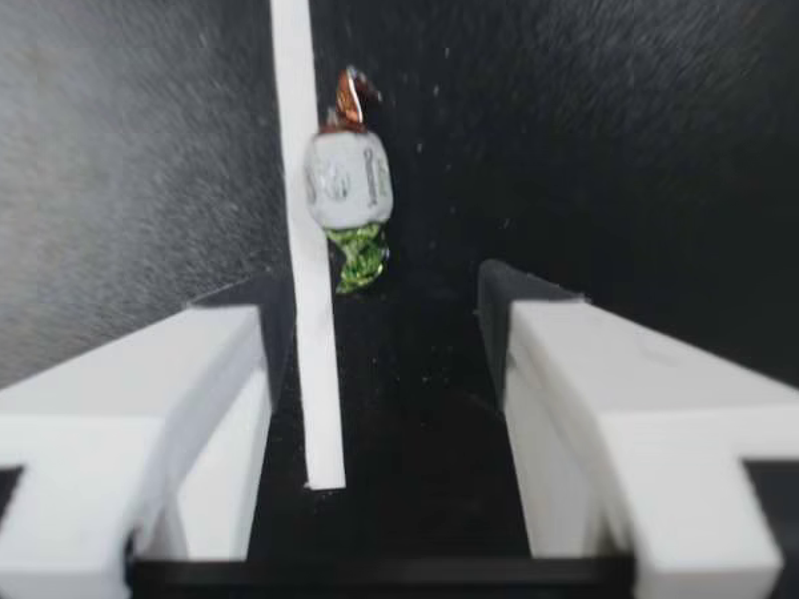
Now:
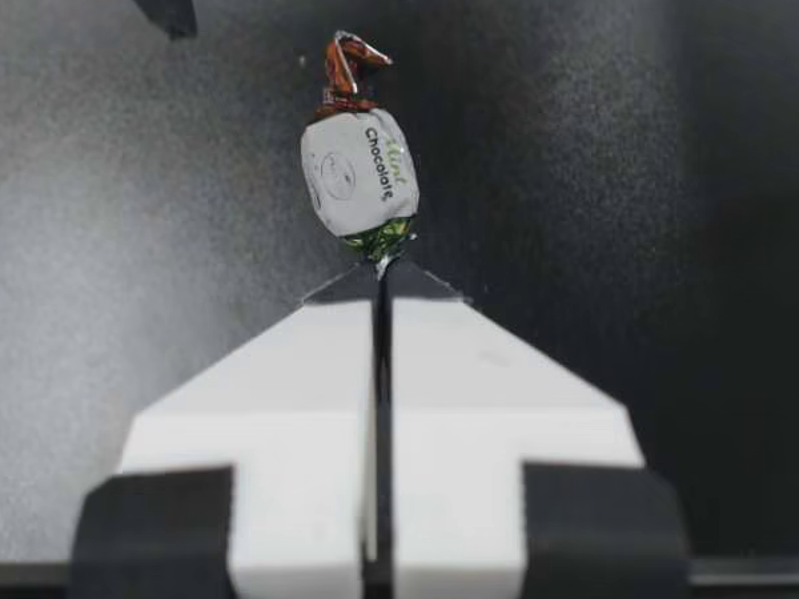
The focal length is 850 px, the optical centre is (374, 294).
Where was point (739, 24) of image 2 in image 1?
out of view
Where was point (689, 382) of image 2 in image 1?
[764, 244]
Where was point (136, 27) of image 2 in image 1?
out of view
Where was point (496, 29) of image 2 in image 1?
out of view
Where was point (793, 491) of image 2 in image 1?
out of view
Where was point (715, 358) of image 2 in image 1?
out of view
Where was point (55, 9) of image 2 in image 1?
out of view
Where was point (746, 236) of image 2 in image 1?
out of view
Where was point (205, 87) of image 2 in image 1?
out of view
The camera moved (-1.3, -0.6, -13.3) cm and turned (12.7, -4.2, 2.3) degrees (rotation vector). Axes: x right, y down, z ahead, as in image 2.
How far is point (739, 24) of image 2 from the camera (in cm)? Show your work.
In image 1: out of view, so can't triangulate
Estimated depth ≈ 34.8 cm
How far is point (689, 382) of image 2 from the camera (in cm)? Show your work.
In image 1: (764, 244)
Lens distortion: small
With the camera's turn undone = (764, 244) rotated by (-12.7, 4.2, -2.3) degrees = (848, 418)
Parallax in x = 848 − 689 = 159 px
Pixels from centre = 848 − 374 = 474 px
Depth = (focal length × move right − pixels from centre × move ahead) ÷ parallax = (850 × (-1.3) − 474 × (-13.3)) ÷ 159 = (-1105 − (-6304.2)) ÷ 159 = 5199.2 ÷ 159 = 32.7 cm
